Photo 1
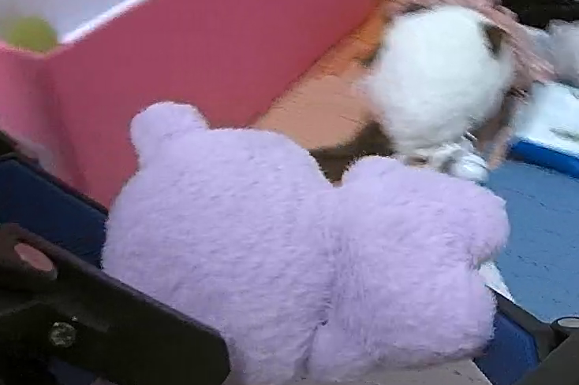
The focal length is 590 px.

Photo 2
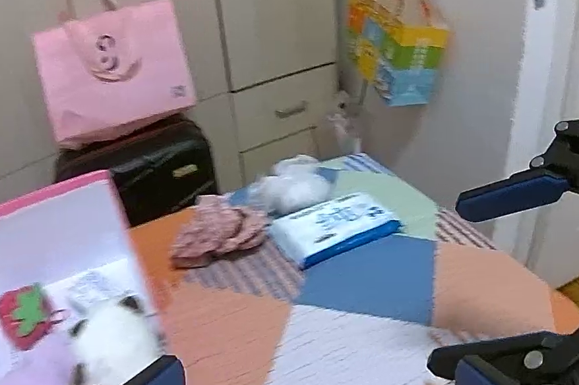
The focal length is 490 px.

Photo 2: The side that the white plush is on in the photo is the left.
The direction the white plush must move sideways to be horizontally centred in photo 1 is left.
